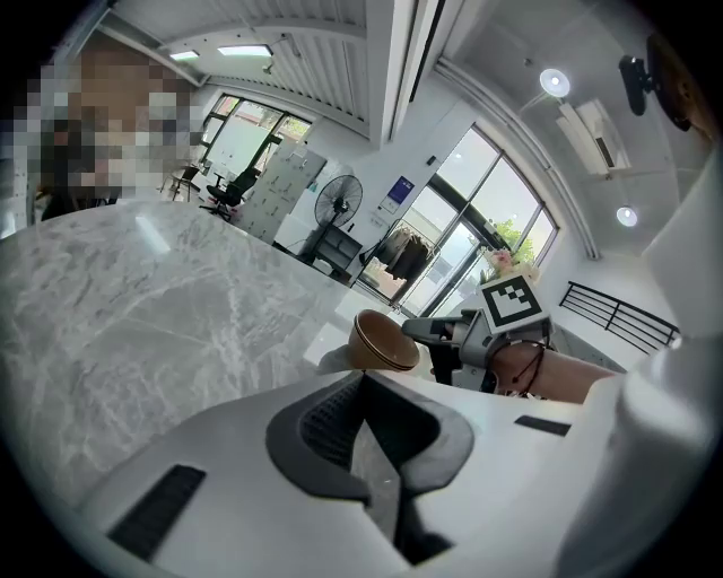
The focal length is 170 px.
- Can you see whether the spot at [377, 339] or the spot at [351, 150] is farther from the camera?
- the spot at [351, 150]
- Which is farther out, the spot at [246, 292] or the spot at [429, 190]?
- the spot at [429, 190]
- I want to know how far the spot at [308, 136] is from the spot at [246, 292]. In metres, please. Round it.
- 3.8 m
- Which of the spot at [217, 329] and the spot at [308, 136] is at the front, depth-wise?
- the spot at [217, 329]
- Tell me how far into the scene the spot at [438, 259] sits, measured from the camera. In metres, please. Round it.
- 3.4 m
